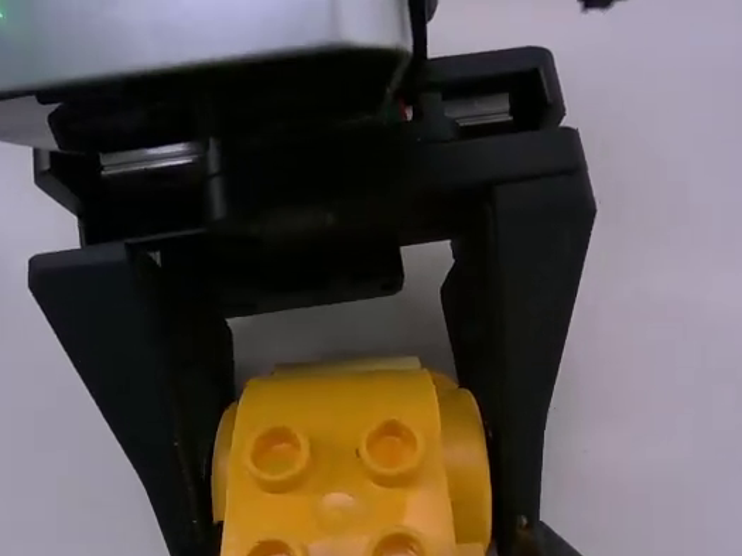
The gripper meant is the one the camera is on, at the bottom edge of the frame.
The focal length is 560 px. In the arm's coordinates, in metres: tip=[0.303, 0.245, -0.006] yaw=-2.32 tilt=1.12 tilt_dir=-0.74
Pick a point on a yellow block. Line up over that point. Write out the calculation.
Yellow block: at (352, 501)
Where the gripper would land: (378, 549)
Error right in the picture ≈ -0.004 m
Error up in the picture ≈ 0.001 m
Picture right, in the arm's axes = (cos(yaw), sin(yaw)) = (cos(-2.32), sin(-2.32)) = (-0.681, -0.732)
Picture up, in the arm's axes = (-sin(yaw), cos(yaw)) = (0.732, -0.681)
Move = error right × picture right + error up × picture up = -0.004 × (-0.681, -0.732) + 0.001 × (0.732, -0.681) = (0.003, 0.002) m
Goal = tip + move = (0.303, 0.245) + (0.003, 0.002) = (0.306, 0.247) m
Length of the move = √(0.003² + 0.002²) = 0.004 m
Lined up before moving (within 0.02 m)? 0.004 < 0.02, so yes
